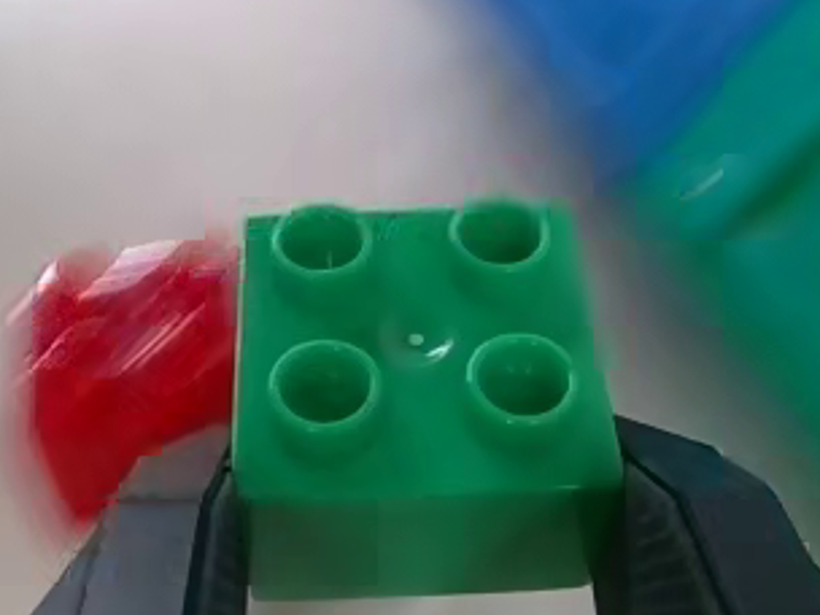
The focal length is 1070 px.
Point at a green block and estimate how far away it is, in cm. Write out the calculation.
Pixel: (424, 395)
Opposite edges: (416, 209), (432, 594)
Size in the image = √((432 - 416)² + (594 - 209)²) = 385 px
Real size ≈ 3.5 cm
Distance = focal length · real size / size in the image = 1070 · 3.5 / 385 = 9.7 cm
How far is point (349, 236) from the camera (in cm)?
9.8
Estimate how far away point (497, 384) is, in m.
0.09
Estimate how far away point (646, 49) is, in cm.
15.1
